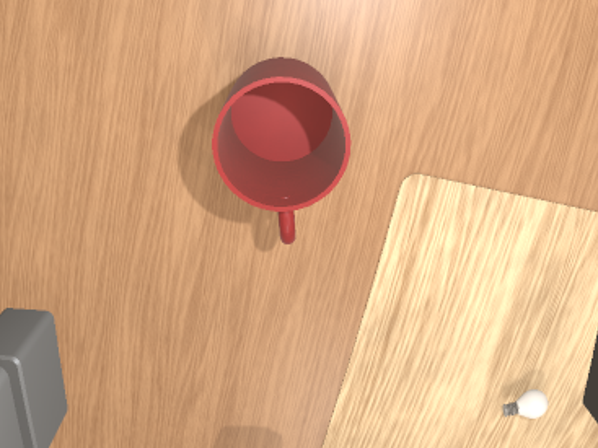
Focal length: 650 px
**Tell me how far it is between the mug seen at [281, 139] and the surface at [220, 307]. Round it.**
Straight line: 15 cm.

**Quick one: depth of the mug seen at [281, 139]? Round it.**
Depth: 47 cm.

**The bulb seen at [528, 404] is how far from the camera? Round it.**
I'd say 53 cm.

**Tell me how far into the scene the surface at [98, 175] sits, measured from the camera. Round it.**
Roughly 48 cm from the viewpoint.

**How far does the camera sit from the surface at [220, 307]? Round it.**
I'd estimate 52 cm.

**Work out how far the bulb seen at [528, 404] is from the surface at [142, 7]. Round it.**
The distance is about 45 cm.

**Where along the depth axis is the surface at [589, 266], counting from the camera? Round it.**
Looks like 51 cm.

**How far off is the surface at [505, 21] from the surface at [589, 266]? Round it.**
They're about 22 cm apart.

